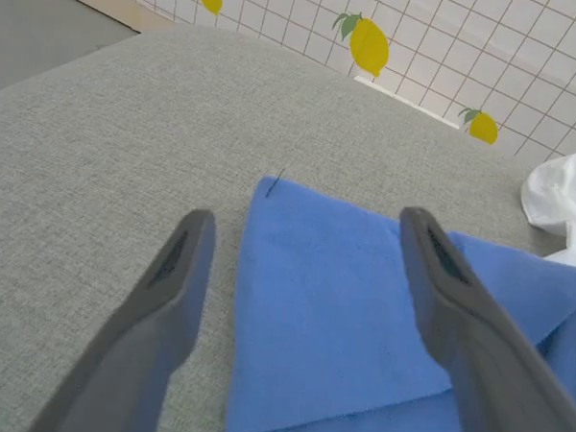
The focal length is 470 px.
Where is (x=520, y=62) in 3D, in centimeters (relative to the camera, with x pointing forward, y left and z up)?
(74.9, -37.4, 24.7)

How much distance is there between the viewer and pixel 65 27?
95.5cm

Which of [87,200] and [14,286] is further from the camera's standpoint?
[87,200]

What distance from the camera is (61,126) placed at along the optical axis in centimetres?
23.9

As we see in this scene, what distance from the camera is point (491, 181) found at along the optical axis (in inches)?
12.18

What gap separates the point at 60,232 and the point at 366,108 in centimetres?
21.8

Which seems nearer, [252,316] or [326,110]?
[252,316]

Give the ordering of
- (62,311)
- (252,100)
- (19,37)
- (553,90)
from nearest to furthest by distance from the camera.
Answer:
(62,311), (252,100), (553,90), (19,37)

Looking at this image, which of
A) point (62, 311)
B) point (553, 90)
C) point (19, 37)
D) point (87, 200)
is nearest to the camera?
point (62, 311)

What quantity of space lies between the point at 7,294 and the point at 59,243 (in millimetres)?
28

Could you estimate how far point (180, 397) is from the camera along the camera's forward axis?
0.156m

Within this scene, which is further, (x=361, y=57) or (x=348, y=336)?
(x=361, y=57)

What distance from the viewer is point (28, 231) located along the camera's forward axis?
0.186 metres

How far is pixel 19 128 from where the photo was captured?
9.14 inches

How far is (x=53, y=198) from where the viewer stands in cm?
20.2

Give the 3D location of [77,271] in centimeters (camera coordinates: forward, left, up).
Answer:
(17.9, 7.9, -2.1)

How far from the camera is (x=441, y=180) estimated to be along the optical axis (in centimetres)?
29.1

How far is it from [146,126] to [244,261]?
0.104m

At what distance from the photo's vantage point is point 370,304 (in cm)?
19.9

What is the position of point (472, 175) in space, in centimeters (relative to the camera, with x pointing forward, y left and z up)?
(30.8, -12.0, 2.7)

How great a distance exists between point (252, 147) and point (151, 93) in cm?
7.3

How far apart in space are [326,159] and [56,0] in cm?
102.4

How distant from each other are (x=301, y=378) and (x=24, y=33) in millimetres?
987
